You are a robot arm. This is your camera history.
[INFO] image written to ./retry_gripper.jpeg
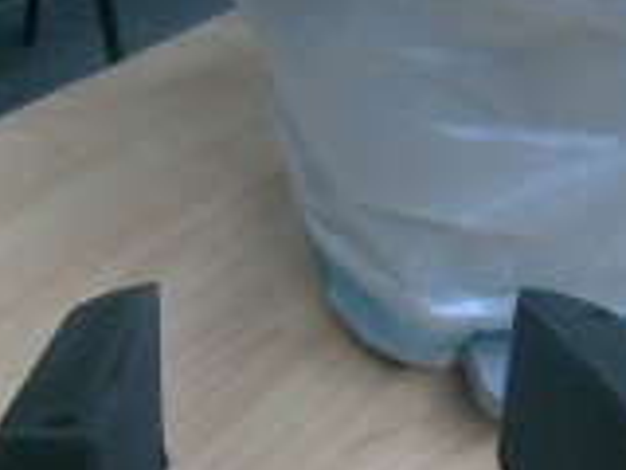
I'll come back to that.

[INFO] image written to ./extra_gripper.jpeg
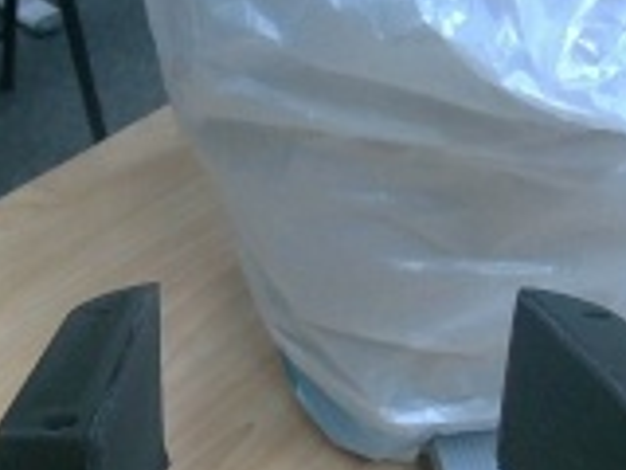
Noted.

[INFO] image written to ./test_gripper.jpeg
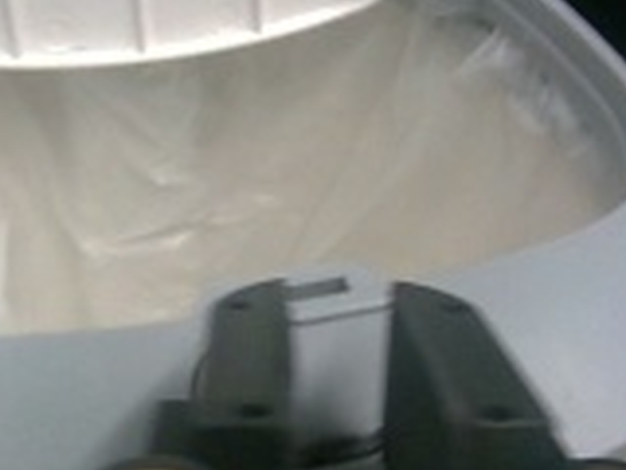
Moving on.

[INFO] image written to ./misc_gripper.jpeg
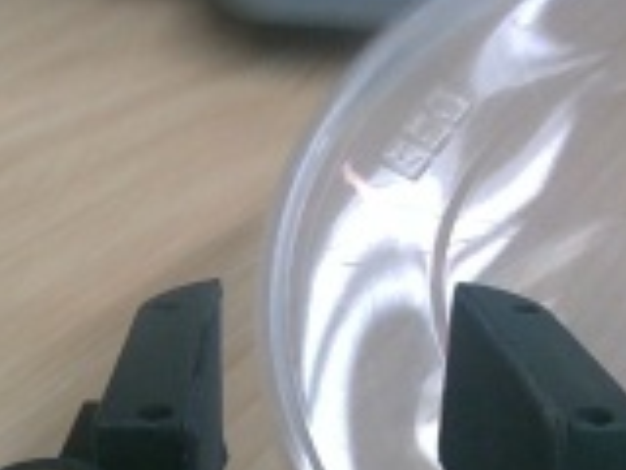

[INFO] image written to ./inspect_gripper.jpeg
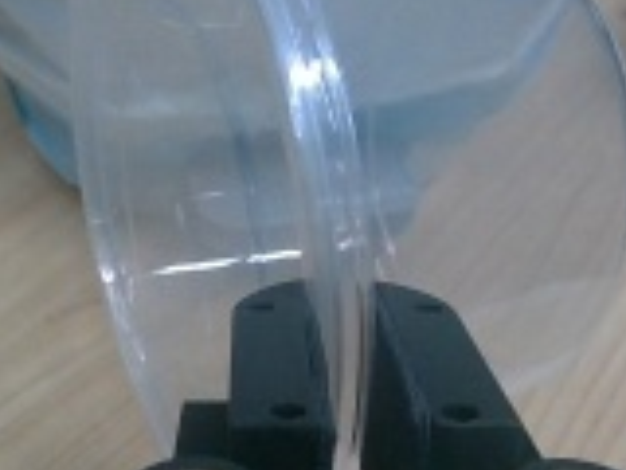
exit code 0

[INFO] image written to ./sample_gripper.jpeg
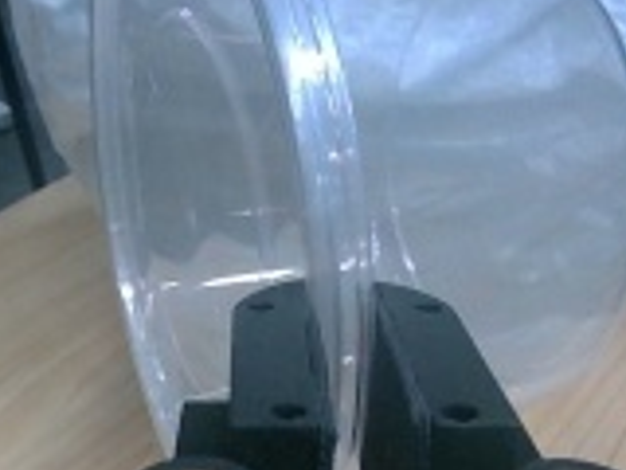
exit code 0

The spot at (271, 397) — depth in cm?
8.3
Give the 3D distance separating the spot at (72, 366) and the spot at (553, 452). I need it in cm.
22.4
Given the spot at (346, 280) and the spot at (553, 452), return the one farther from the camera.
spot at (553, 452)
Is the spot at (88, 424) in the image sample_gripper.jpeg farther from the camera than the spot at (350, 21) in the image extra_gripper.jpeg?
yep
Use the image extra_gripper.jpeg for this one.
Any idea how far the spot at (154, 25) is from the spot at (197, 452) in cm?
17.3
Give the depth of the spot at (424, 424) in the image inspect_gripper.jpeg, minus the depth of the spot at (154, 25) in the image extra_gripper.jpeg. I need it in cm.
-17.4
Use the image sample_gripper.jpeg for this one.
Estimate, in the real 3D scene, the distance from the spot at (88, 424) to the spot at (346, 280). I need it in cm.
29.4
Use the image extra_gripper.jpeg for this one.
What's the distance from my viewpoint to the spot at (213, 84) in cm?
22.9
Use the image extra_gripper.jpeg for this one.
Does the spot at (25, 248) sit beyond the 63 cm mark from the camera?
nope
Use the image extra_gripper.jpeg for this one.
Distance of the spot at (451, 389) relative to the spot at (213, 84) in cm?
12.9
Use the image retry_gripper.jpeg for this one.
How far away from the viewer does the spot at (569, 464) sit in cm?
9.1
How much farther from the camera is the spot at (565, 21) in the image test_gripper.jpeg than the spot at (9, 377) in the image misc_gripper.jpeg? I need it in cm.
4.1
